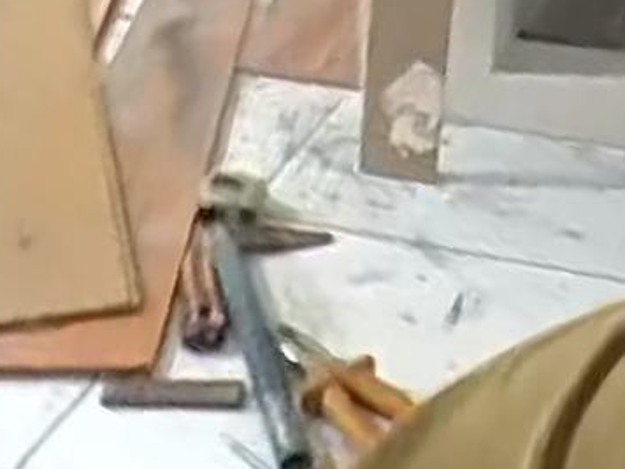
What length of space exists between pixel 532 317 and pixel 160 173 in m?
0.45

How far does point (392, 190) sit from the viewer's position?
1.25 meters

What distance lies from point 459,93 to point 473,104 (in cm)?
1.9

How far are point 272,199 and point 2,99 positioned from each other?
1.435 feet

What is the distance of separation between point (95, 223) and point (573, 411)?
0.98 meters

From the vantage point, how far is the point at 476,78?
4.380ft

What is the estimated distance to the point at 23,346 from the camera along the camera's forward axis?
1.01 meters

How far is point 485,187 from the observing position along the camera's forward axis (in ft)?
4.09

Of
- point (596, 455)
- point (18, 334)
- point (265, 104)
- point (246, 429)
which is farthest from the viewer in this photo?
point (265, 104)

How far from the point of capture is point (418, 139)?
1.26m

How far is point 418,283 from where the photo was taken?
1.11 metres

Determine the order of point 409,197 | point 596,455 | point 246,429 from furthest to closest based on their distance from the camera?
point 409,197, point 246,429, point 596,455

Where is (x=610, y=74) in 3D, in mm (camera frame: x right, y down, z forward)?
(316, -169, 1330)

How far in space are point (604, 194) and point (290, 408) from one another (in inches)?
18.34

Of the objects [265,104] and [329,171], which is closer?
[329,171]

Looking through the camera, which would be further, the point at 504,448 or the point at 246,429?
the point at 246,429

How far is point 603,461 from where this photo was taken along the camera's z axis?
25.6cm

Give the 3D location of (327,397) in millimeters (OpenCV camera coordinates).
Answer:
(12, 126, 940)

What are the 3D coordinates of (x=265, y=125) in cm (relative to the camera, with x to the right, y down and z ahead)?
(-5.3, -12.3, 139.5)

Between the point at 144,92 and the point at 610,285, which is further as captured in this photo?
the point at 144,92

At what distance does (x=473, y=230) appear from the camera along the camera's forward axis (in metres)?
1.19

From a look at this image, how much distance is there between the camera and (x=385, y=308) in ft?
3.51

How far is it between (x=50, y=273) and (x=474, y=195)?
424 millimetres
